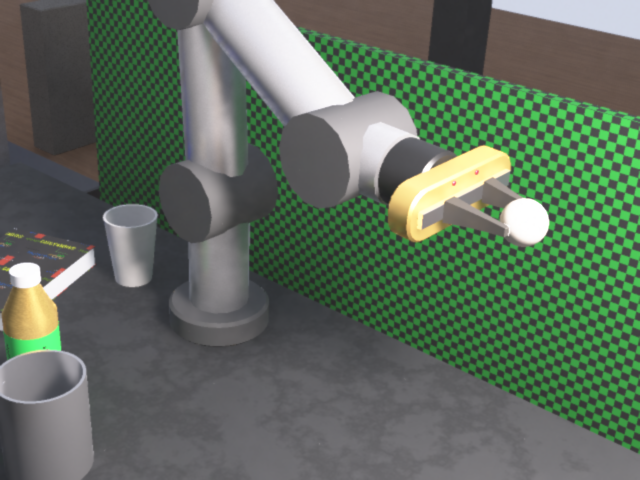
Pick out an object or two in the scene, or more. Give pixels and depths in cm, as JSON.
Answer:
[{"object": "book", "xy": [50, 258], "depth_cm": 127.2}, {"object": "cup", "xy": [131, 242], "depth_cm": 123.2}]

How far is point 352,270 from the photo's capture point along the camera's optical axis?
144.4 centimetres

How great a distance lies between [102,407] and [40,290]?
0.158 m

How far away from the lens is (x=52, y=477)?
90.9 centimetres

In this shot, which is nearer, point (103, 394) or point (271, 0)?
point (271, 0)

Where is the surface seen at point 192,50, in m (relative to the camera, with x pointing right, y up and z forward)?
(-0.140, 0.208, 1.015)

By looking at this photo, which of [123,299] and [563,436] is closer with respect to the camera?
[563,436]

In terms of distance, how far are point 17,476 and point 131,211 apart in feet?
1.516

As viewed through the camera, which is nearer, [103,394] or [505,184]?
[505,184]

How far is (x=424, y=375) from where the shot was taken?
112.0 centimetres

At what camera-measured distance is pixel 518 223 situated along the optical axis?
803 mm

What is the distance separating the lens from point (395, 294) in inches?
55.20

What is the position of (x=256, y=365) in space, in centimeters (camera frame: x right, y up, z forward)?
(-7.7, -15.3, 112.2)

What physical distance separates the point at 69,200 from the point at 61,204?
18mm

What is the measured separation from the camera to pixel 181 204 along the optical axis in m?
1.091

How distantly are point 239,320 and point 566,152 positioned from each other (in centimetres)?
45.5

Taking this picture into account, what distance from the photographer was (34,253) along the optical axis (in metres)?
1.282

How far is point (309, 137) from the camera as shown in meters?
0.913
